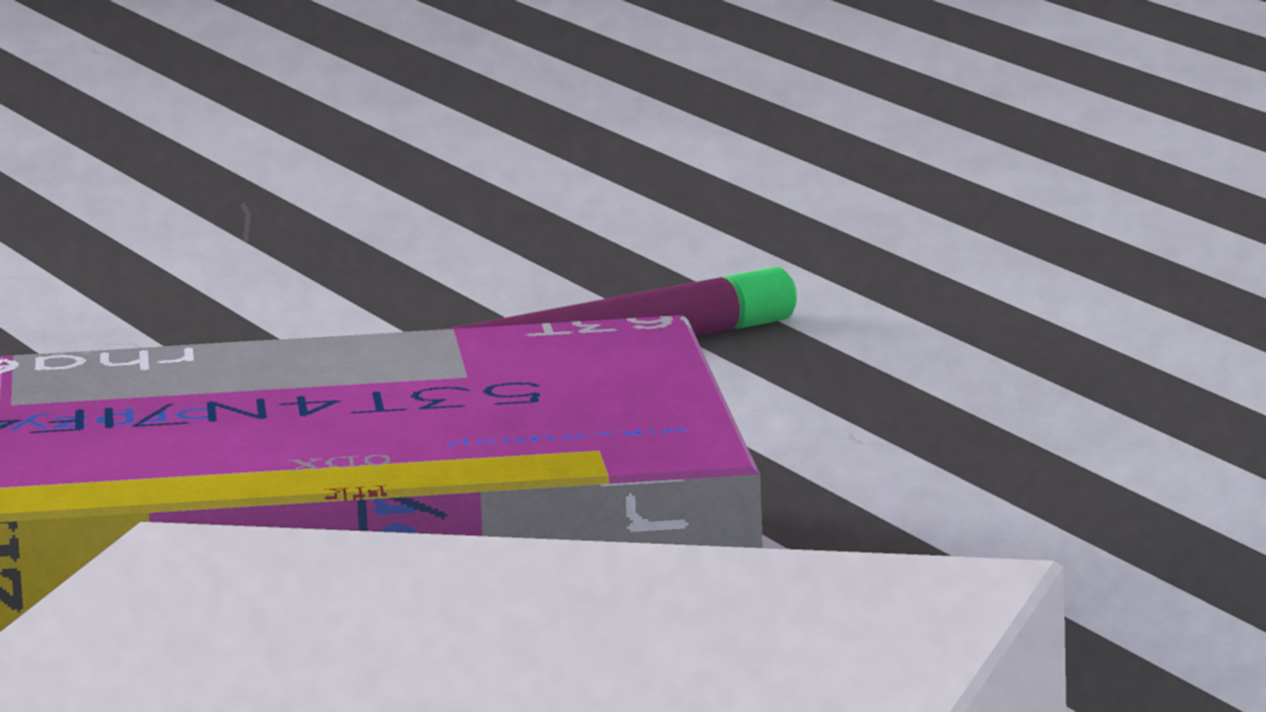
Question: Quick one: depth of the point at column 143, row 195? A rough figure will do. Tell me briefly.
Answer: Close to 0.92 meters.

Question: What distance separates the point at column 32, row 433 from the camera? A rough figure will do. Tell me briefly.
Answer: Estimated at 0.67 meters.

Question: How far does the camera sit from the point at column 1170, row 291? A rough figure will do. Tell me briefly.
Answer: Looks like 0.83 meters.

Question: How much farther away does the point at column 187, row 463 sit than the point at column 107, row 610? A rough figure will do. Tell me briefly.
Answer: Roughly 0.11 meters.

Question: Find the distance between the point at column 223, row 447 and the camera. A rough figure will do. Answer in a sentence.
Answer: The camera is 0.66 meters from the point at column 223, row 447.

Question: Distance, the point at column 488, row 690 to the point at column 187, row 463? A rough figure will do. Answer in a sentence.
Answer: The distance is about 0.15 meters.

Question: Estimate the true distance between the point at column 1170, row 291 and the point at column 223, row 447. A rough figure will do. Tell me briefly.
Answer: Estimated: 0.22 meters.

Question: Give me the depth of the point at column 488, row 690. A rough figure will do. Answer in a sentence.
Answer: It's about 0.51 meters away.

